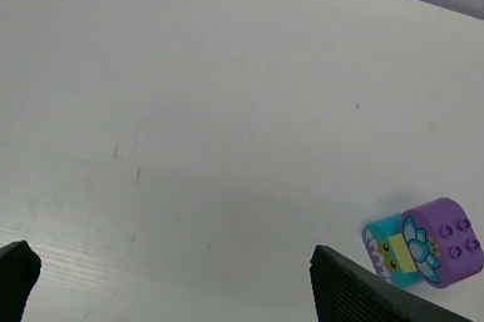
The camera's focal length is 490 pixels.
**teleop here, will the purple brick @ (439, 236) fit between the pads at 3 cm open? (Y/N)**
N

